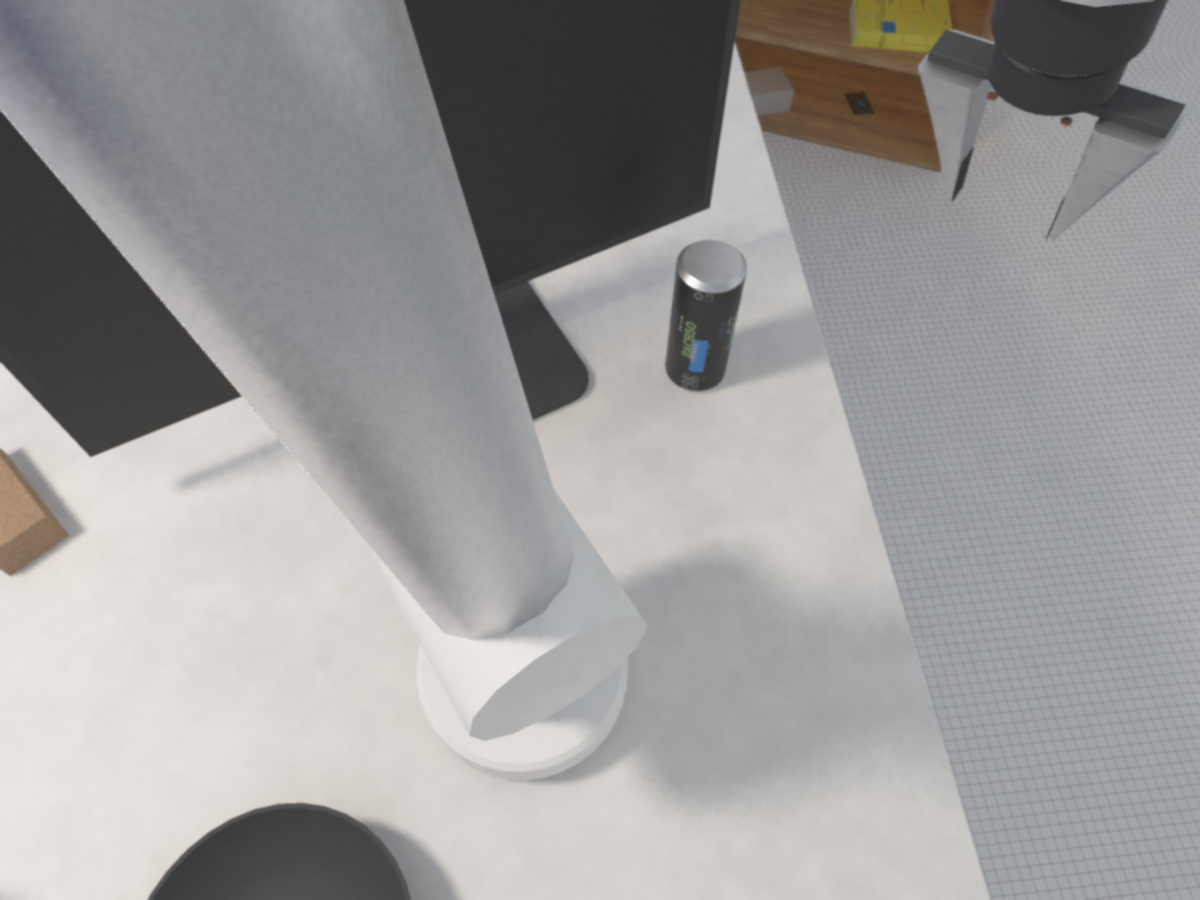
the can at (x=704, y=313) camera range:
0.662 metres
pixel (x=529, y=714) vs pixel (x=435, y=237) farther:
Pixel (x=529, y=714)
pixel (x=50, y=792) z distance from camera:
0.579 metres
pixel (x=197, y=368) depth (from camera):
0.615 metres
